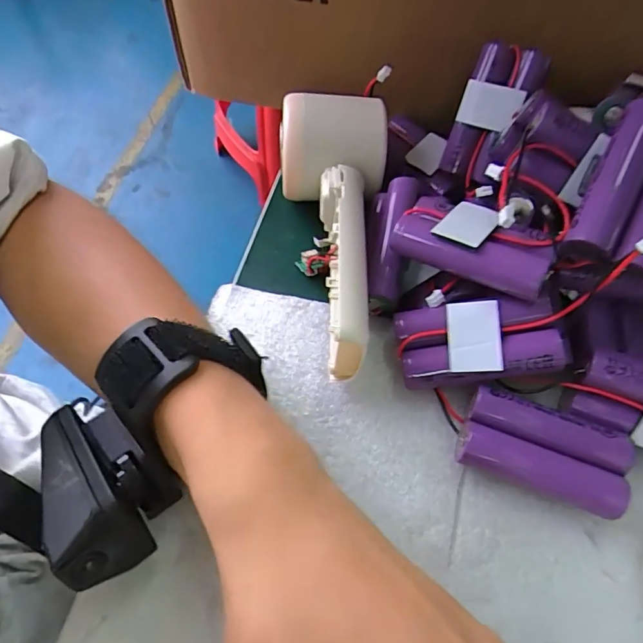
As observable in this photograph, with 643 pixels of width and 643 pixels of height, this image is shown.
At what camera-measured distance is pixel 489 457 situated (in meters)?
0.196

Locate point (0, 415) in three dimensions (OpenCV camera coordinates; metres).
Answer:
(-0.232, 0.068, 0.343)

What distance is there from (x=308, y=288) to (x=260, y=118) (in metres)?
0.868

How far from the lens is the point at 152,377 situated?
0.527ft

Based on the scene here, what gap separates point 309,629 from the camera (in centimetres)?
11.9

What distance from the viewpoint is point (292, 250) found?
27.3 cm

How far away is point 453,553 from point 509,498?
0.035 meters

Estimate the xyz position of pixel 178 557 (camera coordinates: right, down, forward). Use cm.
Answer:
(-5.6, 9.3, 18.8)

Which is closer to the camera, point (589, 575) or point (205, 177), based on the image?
point (589, 575)

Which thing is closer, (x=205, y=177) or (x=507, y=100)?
(x=507, y=100)

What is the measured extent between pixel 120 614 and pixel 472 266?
19.4 centimetres

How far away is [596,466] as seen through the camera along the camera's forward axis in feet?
0.634

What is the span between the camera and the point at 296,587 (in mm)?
123

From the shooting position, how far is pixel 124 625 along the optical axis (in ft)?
0.581

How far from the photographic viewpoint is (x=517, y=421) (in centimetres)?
19.9

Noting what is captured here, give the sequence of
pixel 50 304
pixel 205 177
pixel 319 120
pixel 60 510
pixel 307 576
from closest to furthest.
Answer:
1. pixel 307 576
2. pixel 60 510
3. pixel 50 304
4. pixel 319 120
5. pixel 205 177

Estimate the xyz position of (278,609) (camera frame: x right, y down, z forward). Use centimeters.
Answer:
(-1.1, 7.3, 12.1)

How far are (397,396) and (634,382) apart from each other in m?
0.097

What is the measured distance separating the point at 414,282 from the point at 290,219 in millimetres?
90

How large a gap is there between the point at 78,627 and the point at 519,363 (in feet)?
0.653

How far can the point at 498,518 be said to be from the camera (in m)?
0.196

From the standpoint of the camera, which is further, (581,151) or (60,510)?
(581,151)

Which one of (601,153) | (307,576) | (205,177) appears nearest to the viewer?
(307,576)
